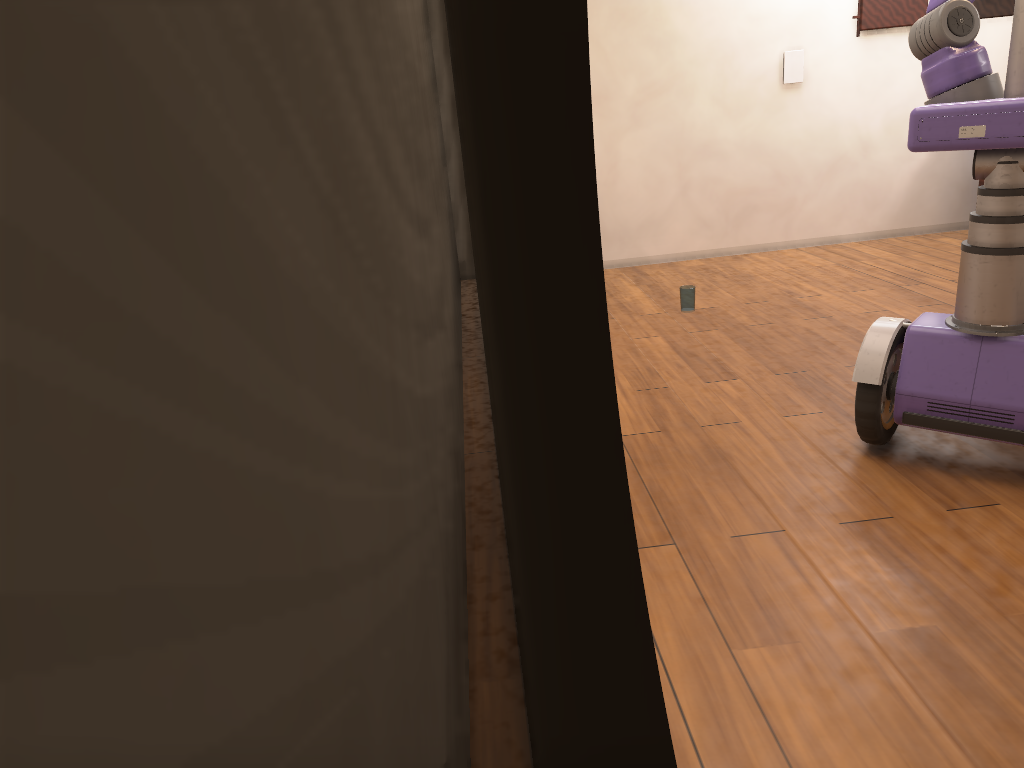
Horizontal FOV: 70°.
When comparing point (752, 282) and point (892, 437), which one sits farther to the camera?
point (752, 282)

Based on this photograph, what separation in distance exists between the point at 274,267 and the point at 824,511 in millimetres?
1714

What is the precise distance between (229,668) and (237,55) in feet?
0.865

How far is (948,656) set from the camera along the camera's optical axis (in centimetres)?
130.3

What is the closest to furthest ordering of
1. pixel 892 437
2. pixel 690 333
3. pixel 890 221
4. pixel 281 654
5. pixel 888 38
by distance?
pixel 281 654 → pixel 892 437 → pixel 690 333 → pixel 888 38 → pixel 890 221

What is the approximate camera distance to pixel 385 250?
82.5cm

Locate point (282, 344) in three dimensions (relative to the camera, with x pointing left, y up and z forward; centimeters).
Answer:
(11.1, 1.9, 35.7)

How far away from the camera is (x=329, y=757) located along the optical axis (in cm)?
35.6

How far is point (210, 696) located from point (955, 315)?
2.040 meters

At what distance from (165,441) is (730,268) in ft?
14.650

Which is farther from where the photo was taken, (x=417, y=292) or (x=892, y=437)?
(x=892, y=437)

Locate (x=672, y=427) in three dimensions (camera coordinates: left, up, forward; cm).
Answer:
(-50.9, -13.8, 233.2)

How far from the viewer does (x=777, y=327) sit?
3211mm

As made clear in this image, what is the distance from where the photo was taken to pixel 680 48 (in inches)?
169.86

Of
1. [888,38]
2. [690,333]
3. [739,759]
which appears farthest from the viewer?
[888,38]

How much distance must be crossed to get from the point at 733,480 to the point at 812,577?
450mm

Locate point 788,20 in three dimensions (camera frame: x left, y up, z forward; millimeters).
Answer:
(-1617, 2126, 4305)

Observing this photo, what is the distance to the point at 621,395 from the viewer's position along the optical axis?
2.633m

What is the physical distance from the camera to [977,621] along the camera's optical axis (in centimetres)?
137.9

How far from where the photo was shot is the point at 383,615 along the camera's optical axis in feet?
1.799

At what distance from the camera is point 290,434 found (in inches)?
13.90

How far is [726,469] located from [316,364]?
69.94 inches
